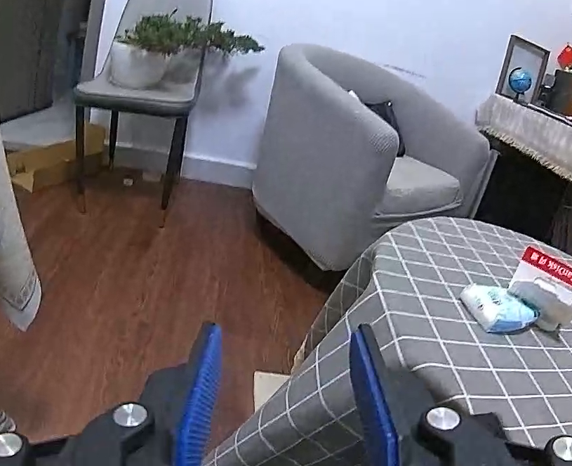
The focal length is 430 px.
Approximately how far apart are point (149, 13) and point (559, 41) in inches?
73.82

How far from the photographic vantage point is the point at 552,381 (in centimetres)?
30.7

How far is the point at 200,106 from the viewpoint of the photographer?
1.74m

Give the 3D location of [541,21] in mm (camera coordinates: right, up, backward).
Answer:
(1212, 995, -1602)

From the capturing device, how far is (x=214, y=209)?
5.363ft

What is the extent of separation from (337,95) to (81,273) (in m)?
0.86

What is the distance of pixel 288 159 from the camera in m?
1.31

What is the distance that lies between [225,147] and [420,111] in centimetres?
83.1

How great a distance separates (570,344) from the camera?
14.39 inches

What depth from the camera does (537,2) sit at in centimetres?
155.8

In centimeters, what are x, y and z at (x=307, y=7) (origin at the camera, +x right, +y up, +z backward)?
(8.5, 90.8, -157.4)

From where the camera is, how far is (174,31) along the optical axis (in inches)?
47.97

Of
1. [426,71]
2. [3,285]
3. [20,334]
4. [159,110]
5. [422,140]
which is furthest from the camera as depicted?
[426,71]

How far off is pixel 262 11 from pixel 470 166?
1.00 m

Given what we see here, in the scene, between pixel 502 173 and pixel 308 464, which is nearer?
pixel 308 464

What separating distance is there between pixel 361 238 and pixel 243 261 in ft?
1.29

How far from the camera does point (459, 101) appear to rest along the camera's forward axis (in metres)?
1.79

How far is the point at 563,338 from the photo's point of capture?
0.37 metres

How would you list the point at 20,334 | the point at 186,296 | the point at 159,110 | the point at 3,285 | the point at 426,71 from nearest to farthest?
1. the point at 3,285
2. the point at 20,334
3. the point at 186,296
4. the point at 159,110
5. the point at 426,71

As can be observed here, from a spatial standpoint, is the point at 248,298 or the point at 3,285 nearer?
the point at 3,285

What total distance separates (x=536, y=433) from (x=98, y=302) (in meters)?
1.02

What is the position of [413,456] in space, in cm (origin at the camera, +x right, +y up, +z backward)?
(2.4, -4.2, -7.0)

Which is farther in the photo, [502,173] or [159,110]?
[502,173]
